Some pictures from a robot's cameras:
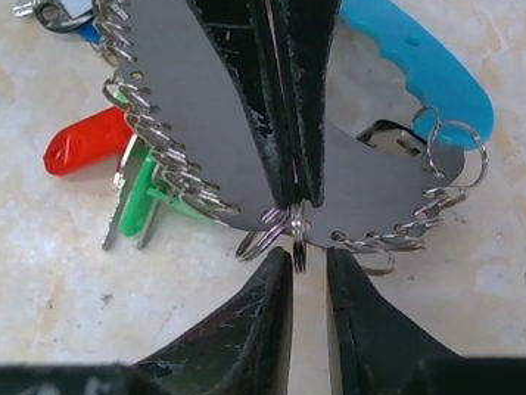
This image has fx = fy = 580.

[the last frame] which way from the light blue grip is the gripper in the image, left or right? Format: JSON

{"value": "left"}

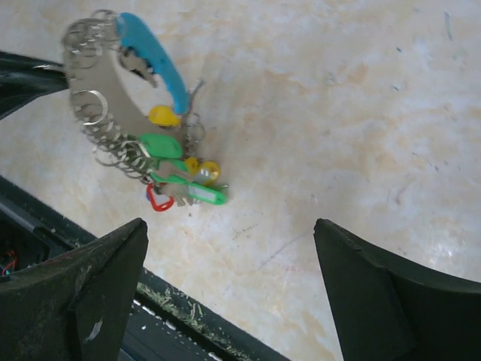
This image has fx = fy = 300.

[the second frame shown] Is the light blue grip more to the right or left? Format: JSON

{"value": "left"}

